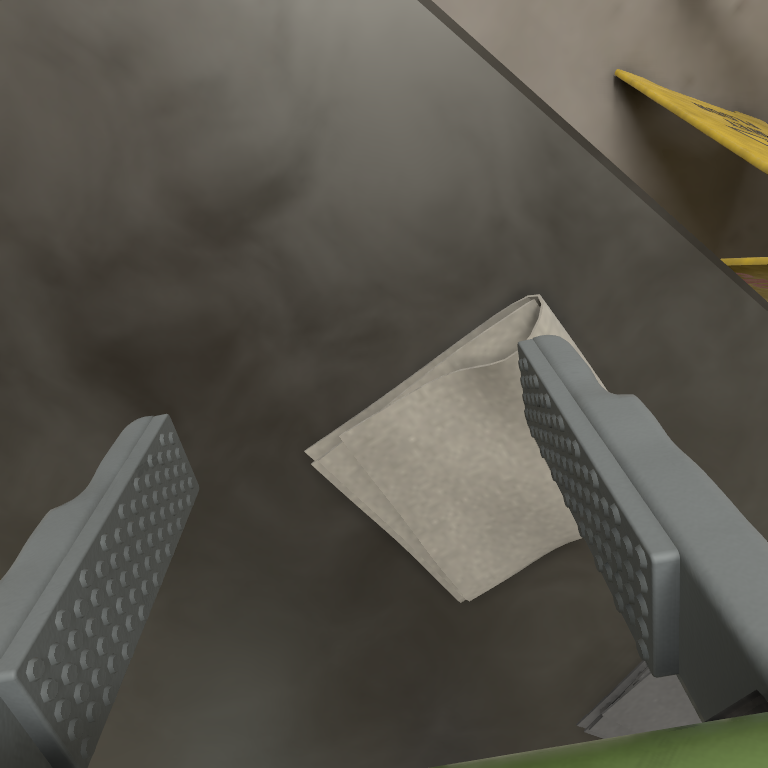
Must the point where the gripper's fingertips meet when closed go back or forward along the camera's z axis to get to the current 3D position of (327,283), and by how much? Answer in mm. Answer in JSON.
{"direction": "forward", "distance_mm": 114}

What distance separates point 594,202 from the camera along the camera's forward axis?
0.257 m

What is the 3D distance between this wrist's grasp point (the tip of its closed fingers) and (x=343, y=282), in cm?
12.5

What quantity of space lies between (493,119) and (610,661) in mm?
319

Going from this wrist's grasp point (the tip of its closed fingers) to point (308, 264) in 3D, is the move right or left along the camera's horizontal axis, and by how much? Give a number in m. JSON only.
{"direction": "left", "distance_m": 0.024}

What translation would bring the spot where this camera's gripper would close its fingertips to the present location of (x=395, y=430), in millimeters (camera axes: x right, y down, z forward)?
(13, 16, 138)

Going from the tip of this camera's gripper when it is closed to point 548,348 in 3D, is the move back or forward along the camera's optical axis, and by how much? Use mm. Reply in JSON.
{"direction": "back", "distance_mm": 19}

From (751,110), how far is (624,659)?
109.0 centimetres

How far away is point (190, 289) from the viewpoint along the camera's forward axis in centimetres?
25.5

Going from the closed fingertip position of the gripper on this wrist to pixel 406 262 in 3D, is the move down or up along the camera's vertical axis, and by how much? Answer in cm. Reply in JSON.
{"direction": "up", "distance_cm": 5.8}

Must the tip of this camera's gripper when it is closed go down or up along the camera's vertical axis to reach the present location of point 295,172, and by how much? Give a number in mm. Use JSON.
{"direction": "up", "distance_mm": 90}

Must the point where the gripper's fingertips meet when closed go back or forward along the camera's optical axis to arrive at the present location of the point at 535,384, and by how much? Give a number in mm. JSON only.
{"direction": "back", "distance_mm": 26}

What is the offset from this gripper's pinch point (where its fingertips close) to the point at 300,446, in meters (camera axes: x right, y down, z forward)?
(-0.032, 0.024, 0.145)

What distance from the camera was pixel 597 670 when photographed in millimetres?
374

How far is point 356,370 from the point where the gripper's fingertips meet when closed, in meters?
0.132

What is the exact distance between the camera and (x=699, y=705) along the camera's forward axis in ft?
0.249

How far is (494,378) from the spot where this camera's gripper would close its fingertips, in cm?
12.7

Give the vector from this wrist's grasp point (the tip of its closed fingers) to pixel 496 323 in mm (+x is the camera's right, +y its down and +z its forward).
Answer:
(57, -33, 120)

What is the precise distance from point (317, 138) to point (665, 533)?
0.678 ft

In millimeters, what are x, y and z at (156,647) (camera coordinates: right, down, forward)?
(-124, 144, 332)
